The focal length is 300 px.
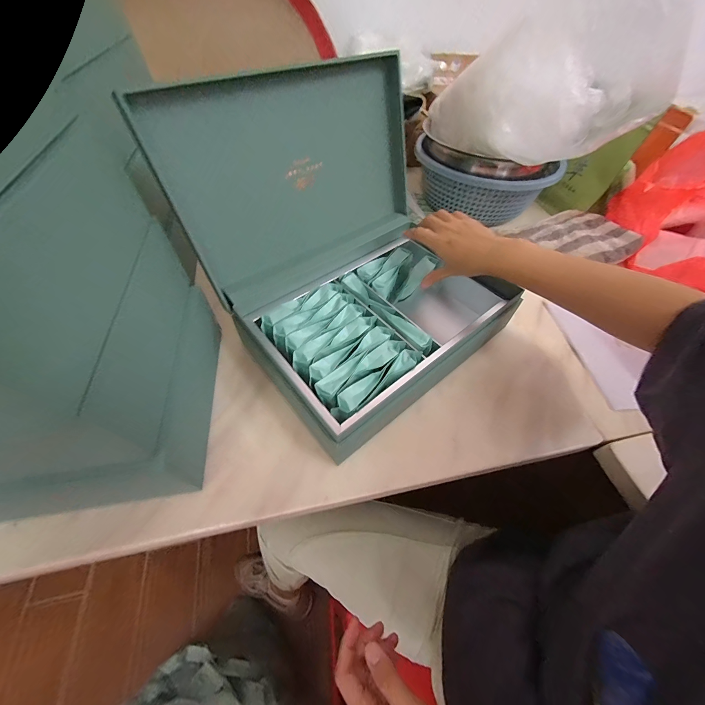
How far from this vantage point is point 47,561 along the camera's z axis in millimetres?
294

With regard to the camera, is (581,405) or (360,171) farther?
(360,171)

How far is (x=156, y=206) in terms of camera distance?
0.321m

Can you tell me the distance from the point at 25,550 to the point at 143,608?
0.689 metres

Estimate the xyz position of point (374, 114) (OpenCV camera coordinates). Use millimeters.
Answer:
(33, -350, 437)

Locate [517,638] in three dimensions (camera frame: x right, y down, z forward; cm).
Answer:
(16.7, 28.9, 29.9)

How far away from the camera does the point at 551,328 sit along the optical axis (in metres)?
0.495

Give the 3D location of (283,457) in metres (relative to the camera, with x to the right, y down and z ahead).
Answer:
(-0.084, 0.128, 0.362)

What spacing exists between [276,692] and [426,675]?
15.79 inches

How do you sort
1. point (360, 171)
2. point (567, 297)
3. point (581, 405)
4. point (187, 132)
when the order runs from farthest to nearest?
point (360, 171) → point (581, 405) → point (567, 297) → point (187, 132)

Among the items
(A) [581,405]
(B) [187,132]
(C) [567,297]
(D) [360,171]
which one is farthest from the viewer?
(D) [360,171]

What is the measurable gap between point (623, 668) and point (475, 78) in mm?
718

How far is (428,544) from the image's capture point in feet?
1.427

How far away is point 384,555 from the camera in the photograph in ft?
1.442

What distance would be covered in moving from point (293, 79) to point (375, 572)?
2.192 ft

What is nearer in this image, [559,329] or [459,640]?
[459,640]

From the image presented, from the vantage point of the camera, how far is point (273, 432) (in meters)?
0.377

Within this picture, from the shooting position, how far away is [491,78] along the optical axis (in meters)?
0.450

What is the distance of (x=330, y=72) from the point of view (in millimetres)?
377

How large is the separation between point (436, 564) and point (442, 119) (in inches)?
31.63

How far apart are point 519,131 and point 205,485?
26.28 inches

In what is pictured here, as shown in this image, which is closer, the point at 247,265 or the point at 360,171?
the point at 247,265

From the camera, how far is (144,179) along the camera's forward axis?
0.303 metres
